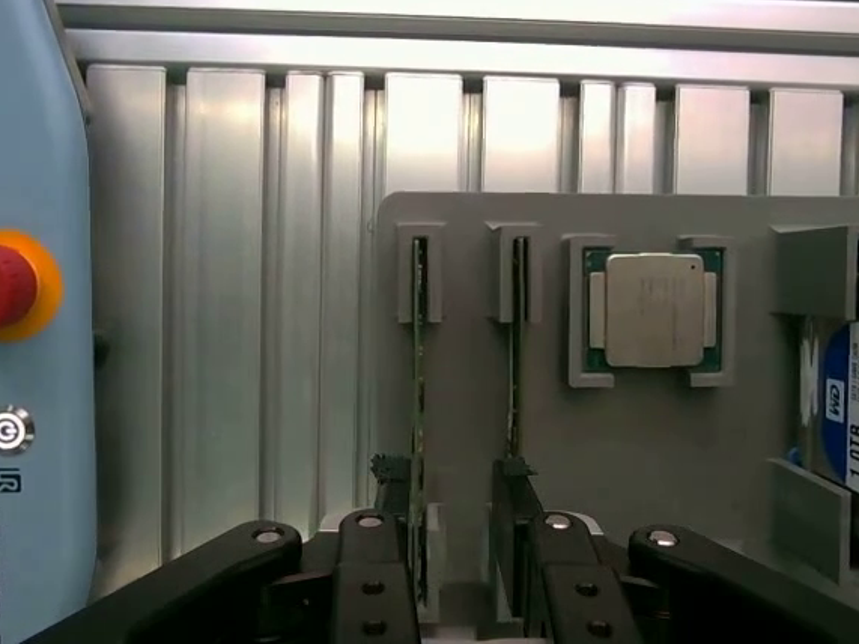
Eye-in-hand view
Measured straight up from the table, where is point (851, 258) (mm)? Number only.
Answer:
47
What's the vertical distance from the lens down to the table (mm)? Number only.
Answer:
242
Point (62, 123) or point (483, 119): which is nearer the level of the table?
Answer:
point (483, 119)
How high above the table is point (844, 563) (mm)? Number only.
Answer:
46
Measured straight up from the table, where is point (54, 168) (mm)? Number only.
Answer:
40
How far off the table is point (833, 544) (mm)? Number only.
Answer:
43
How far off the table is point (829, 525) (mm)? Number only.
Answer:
41
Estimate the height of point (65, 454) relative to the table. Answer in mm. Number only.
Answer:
36
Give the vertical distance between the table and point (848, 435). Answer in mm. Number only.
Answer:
42
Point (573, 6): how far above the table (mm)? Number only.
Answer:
0
